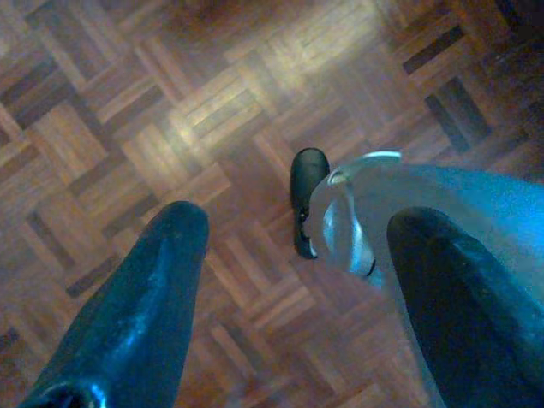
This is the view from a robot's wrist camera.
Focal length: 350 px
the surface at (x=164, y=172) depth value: 635 millimeters.
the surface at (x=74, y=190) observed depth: 640 millimeters.
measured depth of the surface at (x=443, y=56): 618 millimeters.
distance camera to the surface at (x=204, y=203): 645 millimeters.
